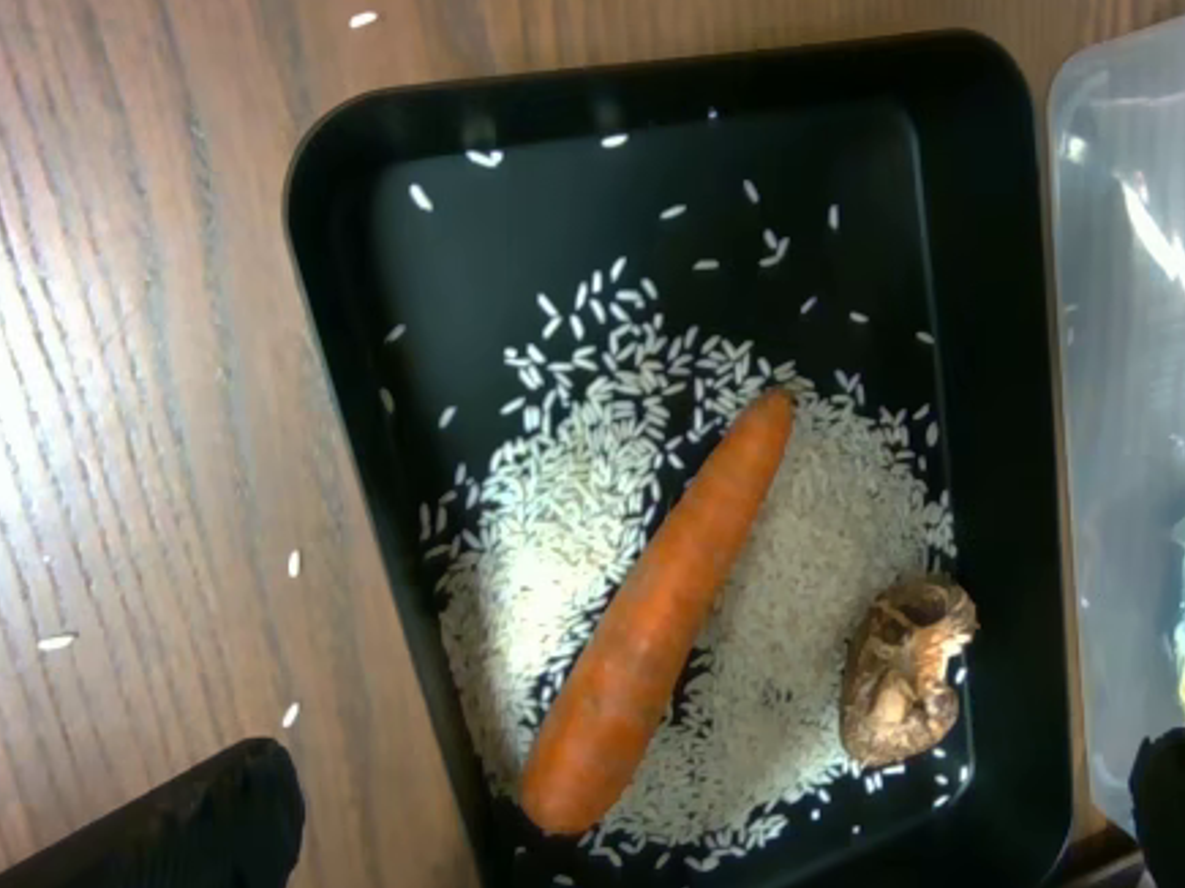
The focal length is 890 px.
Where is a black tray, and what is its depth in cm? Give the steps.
Pixel: (881, 126)
Edges: (383, 547), (1055, 479)
Size in the image = √((1055 − 383)² + (547 − 479)²) = 675 px
Real size ≈ 19.0 cm
Distance from the camera = focal length × real size ÷ size in the image = 890 × 19.0 ÷ 675 = 25.1 cm
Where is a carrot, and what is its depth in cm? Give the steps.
Pixel: (614, 698)
Edges: (545, 830), (774, 390)
Size in the image = √((774 − 545)² + (830 − 390)²) = 496 px
Real size ≈ 13.5 cm
Distance from the camera = focal length × real size ÷ size in the image = 890 × 13.5 ÷ 496 = 24.2 cm
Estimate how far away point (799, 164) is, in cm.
25.0
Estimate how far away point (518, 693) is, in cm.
24.8
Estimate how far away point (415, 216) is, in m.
0.214
